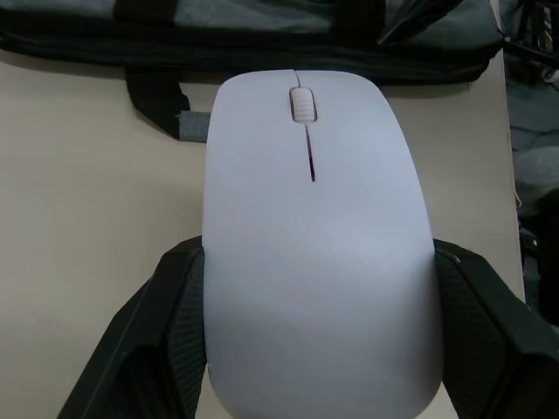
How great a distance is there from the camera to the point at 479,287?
2.68 inches

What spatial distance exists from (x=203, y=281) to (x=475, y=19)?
278mm

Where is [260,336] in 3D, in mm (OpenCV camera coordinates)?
(-4, 28, 76)

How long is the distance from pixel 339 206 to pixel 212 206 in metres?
0.031

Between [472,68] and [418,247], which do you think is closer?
[418,247]

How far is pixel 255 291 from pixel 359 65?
0.209 meters

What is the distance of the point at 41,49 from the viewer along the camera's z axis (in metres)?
0.215

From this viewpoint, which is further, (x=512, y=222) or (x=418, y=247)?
(x=512, y=222)

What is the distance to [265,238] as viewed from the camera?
0.081 m

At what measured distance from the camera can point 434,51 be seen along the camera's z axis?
239 mm

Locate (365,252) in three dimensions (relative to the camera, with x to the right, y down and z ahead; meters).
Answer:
(0.020, 0.010, 0.080)

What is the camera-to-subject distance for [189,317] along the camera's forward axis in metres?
0.070

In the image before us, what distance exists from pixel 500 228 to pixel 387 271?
15.5 centimetres

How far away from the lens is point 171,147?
0.685ft

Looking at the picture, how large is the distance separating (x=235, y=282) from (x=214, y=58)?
19.1cm

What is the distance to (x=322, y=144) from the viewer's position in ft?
0.310

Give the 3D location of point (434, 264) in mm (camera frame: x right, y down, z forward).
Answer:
(38, 14, 83)

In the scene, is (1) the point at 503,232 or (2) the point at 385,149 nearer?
(2) the point at 385,149

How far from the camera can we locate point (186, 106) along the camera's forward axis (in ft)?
0.737

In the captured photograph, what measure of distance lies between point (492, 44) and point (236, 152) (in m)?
0.255

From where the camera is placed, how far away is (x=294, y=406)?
0.075 m
